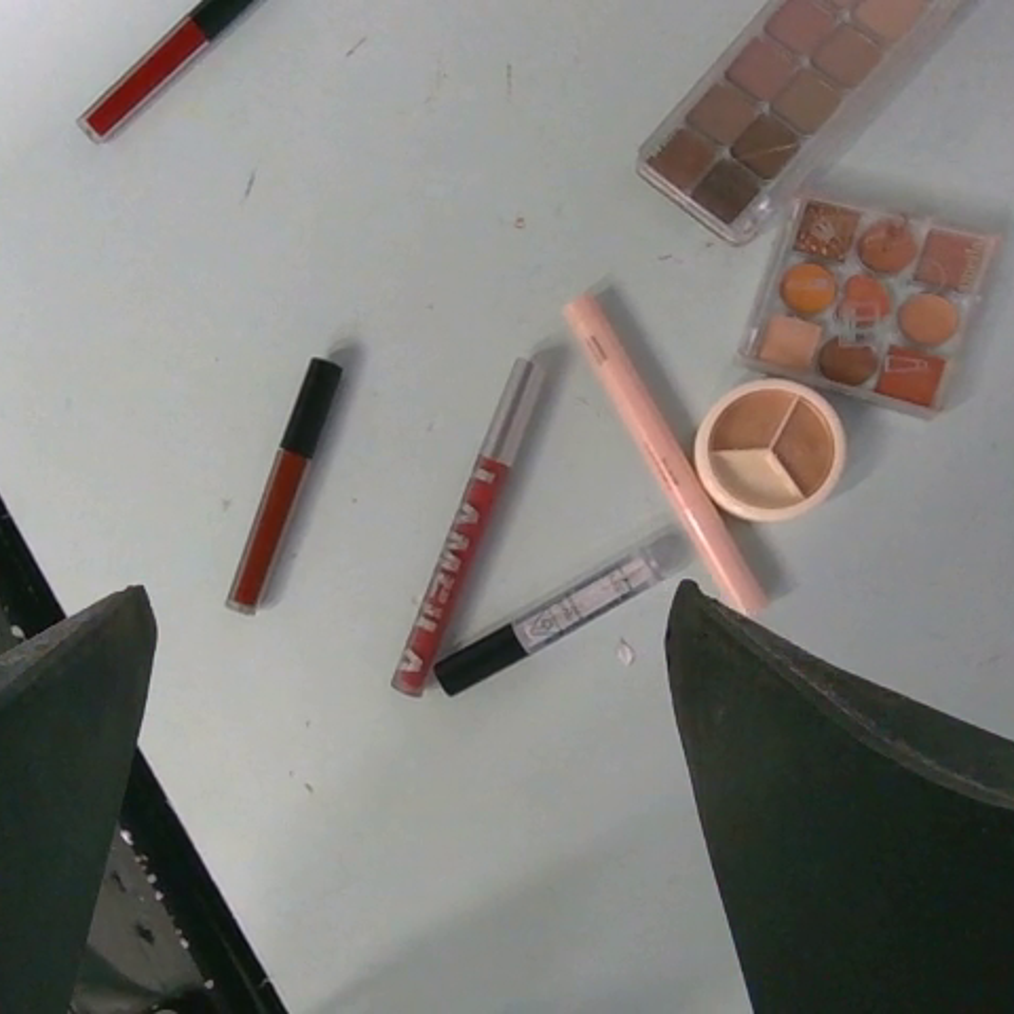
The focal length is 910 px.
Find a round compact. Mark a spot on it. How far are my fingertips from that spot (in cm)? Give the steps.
Where the fingertips would meet: at (405, 611), depth ≈ 14.9 cm
Round compact: at (772, 444), depth ≈ 31.4 cm
Forward = object depth - fingertip depth = 31.4 - 14.9 = 16.5 cm
Right of the fingertips ≈ 12.5 cm
Down from the fingertips ≈ -3.9 cm
Straight-line distance = sqrt(forward^2 + right^2 + down^2) = sqrt(16.5^2 + 12.5^2 + (-3.9)^2) = 21.1 cm
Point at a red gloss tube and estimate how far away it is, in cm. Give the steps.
Location: (516, 406)
Edge pixels: (403, 691), (534, 363)
Apparent size = sqrt((534 - 403)^2 + (691 - 363)^2) = 353 px
Real size ≈ 13.2 cm
Depth = focal length * real size / apparent size = 910 * 13.2 / 353 = 34.0 cm
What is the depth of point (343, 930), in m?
0.354
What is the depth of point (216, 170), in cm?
38.4
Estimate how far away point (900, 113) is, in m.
0.322
